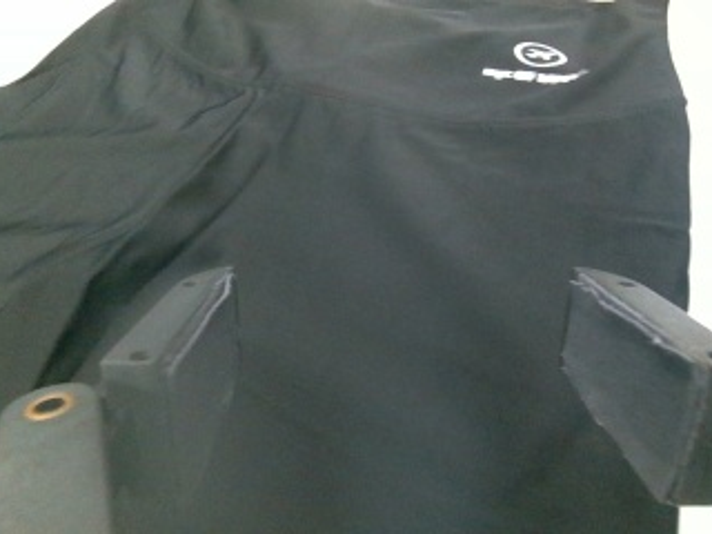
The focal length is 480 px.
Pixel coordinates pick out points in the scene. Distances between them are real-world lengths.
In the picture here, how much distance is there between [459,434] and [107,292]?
0.473ft

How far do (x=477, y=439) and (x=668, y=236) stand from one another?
10.3cm

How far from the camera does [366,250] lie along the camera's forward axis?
187 mm

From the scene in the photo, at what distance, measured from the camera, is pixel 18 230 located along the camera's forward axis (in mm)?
221

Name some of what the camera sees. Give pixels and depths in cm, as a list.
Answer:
- shorts (388, 223): 19.4 cm
- logo (535, 58): 24.3 cm

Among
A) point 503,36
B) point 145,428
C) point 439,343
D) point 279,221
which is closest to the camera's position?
point 145,428

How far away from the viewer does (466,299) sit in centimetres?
16.9

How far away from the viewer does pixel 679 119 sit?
0.672 feet

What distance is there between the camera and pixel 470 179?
20.1 centimetres

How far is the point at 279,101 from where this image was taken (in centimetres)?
25.2

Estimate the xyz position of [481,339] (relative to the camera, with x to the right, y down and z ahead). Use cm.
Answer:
(4.2, 2.4, 15.9)

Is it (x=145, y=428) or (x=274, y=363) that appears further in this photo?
(x=274, y=363)

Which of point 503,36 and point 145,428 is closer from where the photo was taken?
point 145,428

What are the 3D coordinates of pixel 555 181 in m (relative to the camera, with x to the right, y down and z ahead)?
(0.080, -0.035, 0.194)

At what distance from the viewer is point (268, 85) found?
0.856ft

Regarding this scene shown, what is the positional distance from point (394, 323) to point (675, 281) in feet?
0.313

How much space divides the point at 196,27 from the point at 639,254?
0.950 feet

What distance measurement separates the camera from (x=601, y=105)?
21.7 cm
